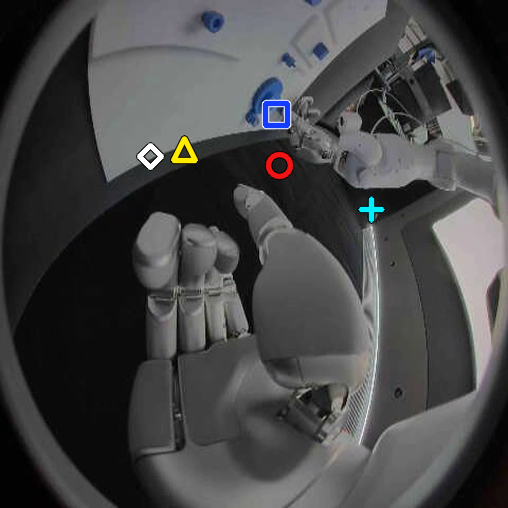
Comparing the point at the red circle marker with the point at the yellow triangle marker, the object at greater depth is the point at the red circle marker.
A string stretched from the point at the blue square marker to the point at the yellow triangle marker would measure 23.2 centimetres.
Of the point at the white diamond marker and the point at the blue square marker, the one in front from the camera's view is the point at the white diamond marker.
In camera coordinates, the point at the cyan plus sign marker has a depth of 211.4 centimetres.
